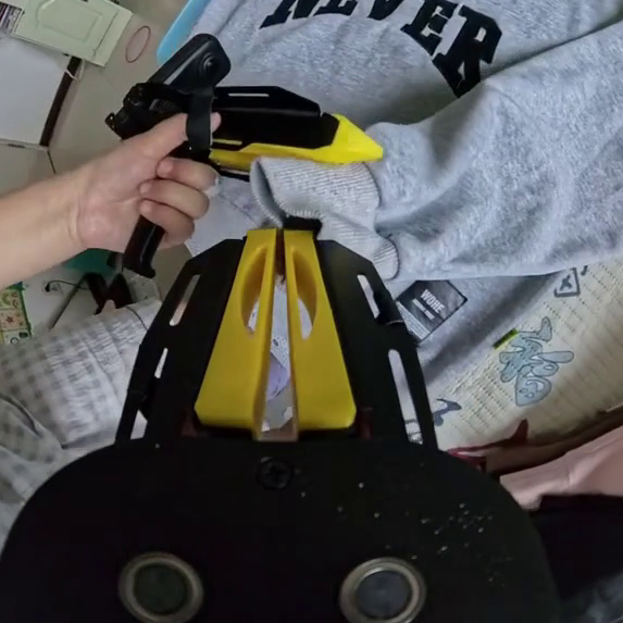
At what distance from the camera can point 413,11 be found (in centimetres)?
27.7

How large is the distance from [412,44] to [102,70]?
8.388 ft

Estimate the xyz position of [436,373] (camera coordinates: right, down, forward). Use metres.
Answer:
(0.165, 0.087, 0.396)

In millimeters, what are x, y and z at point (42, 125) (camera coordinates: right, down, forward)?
(-2695, -1698, 1919)

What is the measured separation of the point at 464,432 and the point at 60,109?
11.967 feet

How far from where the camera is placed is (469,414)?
0.409m

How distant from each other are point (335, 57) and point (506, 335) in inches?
17.46

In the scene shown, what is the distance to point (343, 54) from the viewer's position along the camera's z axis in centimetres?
33.2

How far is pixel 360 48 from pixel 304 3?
157mm

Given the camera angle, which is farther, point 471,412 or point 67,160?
point 67,160

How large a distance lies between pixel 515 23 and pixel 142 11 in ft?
8.013

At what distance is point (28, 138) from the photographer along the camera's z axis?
192.2 cm

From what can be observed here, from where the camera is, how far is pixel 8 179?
5.557ft

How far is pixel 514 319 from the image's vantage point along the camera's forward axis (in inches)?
13.40

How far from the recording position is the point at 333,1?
12.46 inches

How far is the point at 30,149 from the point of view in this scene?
202.8 centimetres

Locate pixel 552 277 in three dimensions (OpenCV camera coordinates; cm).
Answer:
(29.3, -2.4, 31.1)

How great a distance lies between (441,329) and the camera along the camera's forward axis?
1.280 ft

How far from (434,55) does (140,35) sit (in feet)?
7.185

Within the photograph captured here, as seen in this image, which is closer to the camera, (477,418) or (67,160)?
(477,418)
